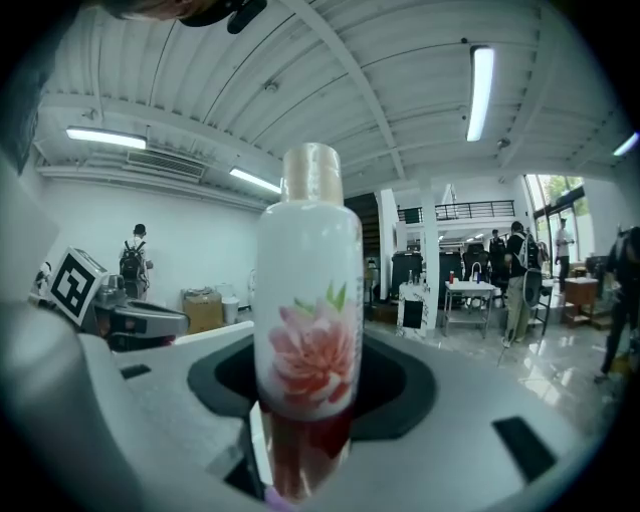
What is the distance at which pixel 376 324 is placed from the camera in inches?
102.60

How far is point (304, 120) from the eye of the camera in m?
1.506

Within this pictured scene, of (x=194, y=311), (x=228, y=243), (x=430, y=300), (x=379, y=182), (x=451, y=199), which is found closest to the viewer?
(x=194, y=311)

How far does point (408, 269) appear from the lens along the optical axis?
2.668 m

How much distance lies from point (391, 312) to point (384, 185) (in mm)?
2482

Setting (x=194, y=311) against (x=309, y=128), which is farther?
(x=194, y=311)

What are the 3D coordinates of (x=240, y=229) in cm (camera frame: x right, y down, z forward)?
(-193.6, -64.9, 343.1)

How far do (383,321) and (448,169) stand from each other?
10.155 feet

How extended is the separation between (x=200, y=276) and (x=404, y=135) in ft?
14.232

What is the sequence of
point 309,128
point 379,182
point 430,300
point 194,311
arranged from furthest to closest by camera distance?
point 379,182 → point 430,300 → point 194,311 → point 309,128

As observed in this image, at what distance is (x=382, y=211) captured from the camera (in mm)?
3018

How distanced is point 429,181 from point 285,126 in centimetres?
252.9

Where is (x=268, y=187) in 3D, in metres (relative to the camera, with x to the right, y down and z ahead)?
(-0.938, -1.262, 2.564)

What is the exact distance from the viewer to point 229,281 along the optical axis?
10.437 feet

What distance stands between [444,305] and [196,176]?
4.947 metres

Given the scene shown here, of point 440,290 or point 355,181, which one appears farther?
point 355,181

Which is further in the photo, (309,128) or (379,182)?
(379,182)

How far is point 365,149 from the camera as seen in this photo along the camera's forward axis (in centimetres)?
201.8

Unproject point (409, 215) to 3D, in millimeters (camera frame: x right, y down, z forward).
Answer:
(4843, -2200, 7395)

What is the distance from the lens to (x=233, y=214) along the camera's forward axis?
3275mm

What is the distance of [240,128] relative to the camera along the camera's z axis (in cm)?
149.4

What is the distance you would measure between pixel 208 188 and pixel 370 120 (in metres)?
2.946

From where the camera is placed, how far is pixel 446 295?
2188 mm
